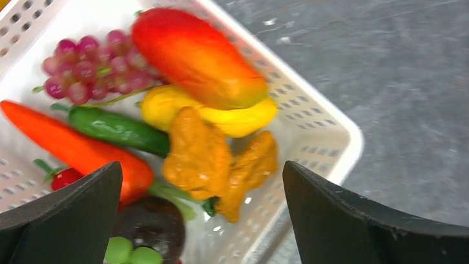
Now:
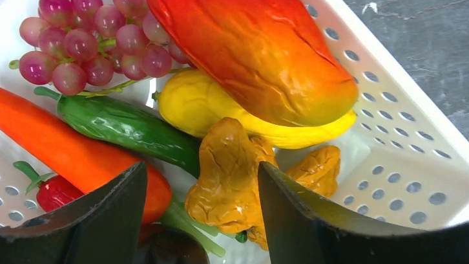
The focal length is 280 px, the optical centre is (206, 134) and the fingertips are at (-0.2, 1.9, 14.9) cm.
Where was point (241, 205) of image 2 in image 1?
[203, 173]
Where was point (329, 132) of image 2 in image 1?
[260, 119]
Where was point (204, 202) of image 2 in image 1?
[176, 166]
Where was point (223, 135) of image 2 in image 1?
[184, 116]
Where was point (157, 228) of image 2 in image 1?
[143, 197]
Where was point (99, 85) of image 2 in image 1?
[98, 99]
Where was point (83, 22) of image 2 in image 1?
[87, 57]
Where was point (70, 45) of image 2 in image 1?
[79, 71]
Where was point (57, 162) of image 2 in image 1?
[67, 156]
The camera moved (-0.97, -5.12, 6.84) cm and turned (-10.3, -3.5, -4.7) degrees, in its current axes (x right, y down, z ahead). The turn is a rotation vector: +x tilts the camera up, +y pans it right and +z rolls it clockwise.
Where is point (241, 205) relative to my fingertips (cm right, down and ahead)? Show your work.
Match in image 1: (203, 173)
Lens distortion: small
With the camera's turn undone = (203, 173) rotated by (10.3, 3.5, 4.7) degrees = (219, 123)
Shift in y = 123 - 205 = -82 px
Pixels from centre = 123 - 134 = -11 px
Depth = (focal length * move down - pixels from centre * move ahead) / shift = (280 * (-5.12) - (-11) * 6.84) / (-82) = (-1433.6 - (-75.24)) / (-82) = -1358.36 / (-82) = 16.6 cm
Right of the camera = (x - centre x) * depth / focal length = (241 - 206) * 16.6 / 280 = 2.1 cm
Down from the camera = (y - centre y) * depth / focal length = (205 - 134) * 16.6 / 280 = 4.2 cm
From the fingertips = (right, down, depth) - fingertips = (2.1, 4.2, 16.6) - (-0.2, 1.9, 14.9) = (2.3, 2.3, 1.7) cm
Between the fingers? no
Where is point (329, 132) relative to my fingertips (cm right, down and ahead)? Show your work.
Match in image 1: (260, 119)
Lens distortion: small
With the camera's turn undone = (260, 119) rotated by (10.3, 3.5, 4.7) degrees = (283, 72)
Shift in y = 72 - 132 = -60 px
Pixels from centre = 72 - 134 = -62 px
Depth = (focal length * move down - pixels from centre * move ahead) / shift = (280 * (-5.12) - (-62) * 6.84) / (-60) = (-1433.6 - (-424.08)) / (-60) = -1009.52 / (-60) = 16.8 cm
Right of the camera = (x - centre x) * depth / focal length = (329 - 206) * 16.8 / 280 = 7.4 cm
Down from the camera = (y - centre y) * depth / focal length = (132 - 134) * 16.8 / 280 = -0.1 cm
From the fingertips = (right, down, depth) - fingertips = (7.4, -0.1, 16.8) - (-0.2, 1.9, 14.9) = (7.6, -2.0, 1.9) cm
Between the fingers? no
